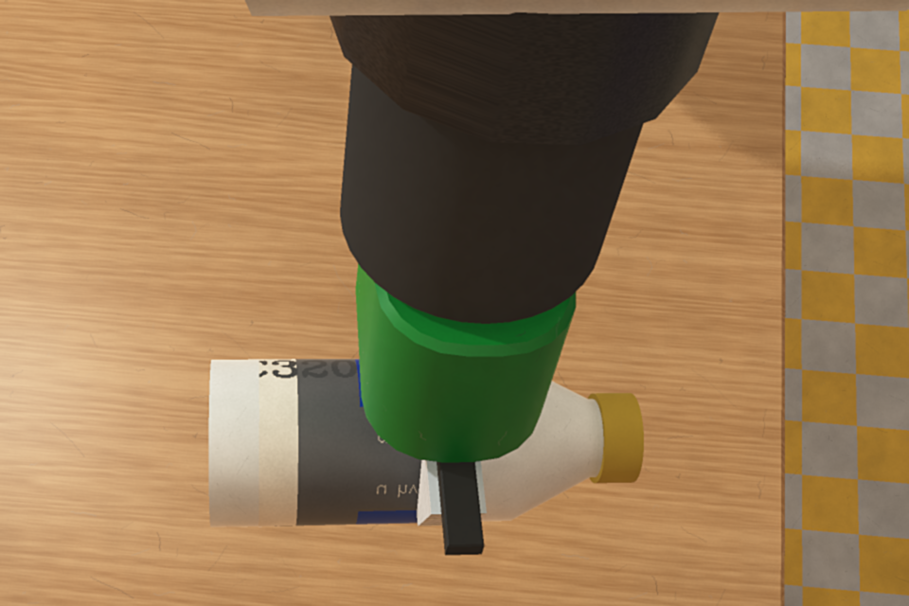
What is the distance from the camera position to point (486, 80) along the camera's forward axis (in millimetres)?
254

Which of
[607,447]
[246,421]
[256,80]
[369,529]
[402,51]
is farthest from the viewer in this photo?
[256,80]

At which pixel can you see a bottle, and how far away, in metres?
[346, 473], 0.408 metres

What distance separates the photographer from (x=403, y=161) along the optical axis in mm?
292

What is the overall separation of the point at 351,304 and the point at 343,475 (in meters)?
0.184

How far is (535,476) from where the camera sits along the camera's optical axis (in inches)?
16.56

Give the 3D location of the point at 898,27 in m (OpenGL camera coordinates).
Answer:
(0.501, 0.310, -1.507)

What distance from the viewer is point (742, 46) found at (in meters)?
0.628

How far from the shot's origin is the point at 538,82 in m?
0.253

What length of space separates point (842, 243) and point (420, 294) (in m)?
1.171

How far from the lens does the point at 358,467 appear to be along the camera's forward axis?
1.340 ft

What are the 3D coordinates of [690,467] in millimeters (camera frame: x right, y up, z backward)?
(99, -69, -558)

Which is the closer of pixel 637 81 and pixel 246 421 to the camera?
pixel 637 81

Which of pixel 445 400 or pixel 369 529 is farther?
pixel 369 529

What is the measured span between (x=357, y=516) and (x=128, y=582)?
6.58 inches

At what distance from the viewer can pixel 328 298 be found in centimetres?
58.6

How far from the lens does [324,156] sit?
610mm

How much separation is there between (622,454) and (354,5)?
0.234 metres
